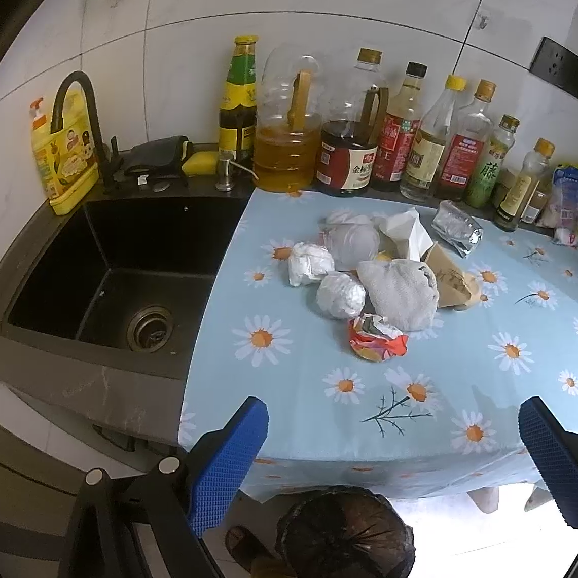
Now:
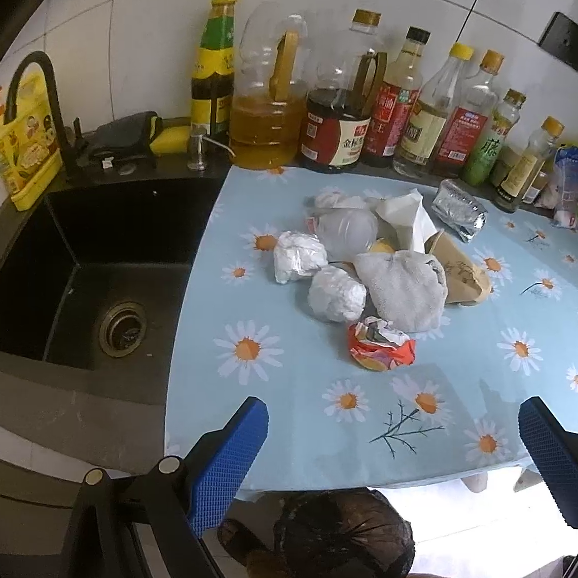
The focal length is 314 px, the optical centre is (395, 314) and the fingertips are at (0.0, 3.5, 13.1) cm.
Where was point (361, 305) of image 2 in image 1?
[361, 304]
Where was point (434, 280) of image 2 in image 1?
[425, 284]
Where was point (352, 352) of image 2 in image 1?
[351, 343]
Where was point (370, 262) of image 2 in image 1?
[370, 268]
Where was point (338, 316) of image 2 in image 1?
[341, 312]
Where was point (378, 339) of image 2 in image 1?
[373, 330]
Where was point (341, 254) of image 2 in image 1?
[347, 264]
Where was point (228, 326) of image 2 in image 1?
[247, 318]
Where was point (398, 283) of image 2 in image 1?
[393, 285]
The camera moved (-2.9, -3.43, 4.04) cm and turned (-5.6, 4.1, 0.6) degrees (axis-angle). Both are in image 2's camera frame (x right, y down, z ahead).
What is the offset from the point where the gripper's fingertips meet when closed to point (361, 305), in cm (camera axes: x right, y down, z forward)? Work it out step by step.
Match in image 1: (361, 304)
Lens distortion: small
Without the rotation = (361, 304) rotated by (5.6, -4.1, -0.6) degrees = (337, 273)
Parallax in y = 273 - 305 = -32 px
Pixels from centre = 273 - 314 = -41 px
Depth = (focal length * move down - pixels from centre * move ahead) / parallax = (314 * (-3.43) - (-41) * 4.04) / (-32) = (-1077.02 - (-165.64)) / (-32) = -911.38 / (-32) = 28.5 cm
Right of the camera = (x - centre x) * depth / focal length = (361 - 395) * 28.5 / 314 = -3.1 cm
Down from the camera = (y - centre y) * depth / focal length = (305 - 314) * 28.5 / 314 = -0.8 cm
Offset = (right, down, depth) - fingertips = (-3.1, -0.8, 28.5) - (0.0, 3.5, 13.1) = (-3.1, -4.3, 15.4) cm
Would the fingertips close on that exact spot? no
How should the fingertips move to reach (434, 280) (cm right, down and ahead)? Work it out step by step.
Match in image 1: (425, 284)
Lens distortion: small
Without the rotation = (425, 284) rotated by (5.6, -4.1, -0.6) degrees = (402, 253)
Parallax in x = 402 - 434 = -32 px
Pixels from centre = 402 - 395 = 7 px
Depth = (focal length * move right - pixels from centre * move ahead) / parallax = (314 * (-2.9) - 7 * 4.04) / (-32) = (-910.6 - 28.28) / (-32) = -938.88 / (-32) = 29.3 cm
Right of the camera = (x - centre x) * depth / focal length = (434 - 395) * 29.3 / 314 = 3.6 cm
Down from the camera = (y - centre y) * depth / focal length = (280 - 314) * 29.3 / 314 = -3.2 cm
Offset = (right, down, depth) - fingertips = (3.6, -3.2, 29.3) - (0.0, 3.5, 13.1) = (3.6, -6.7, 16.2) cm
Would the fingertips close on that exact spot? no
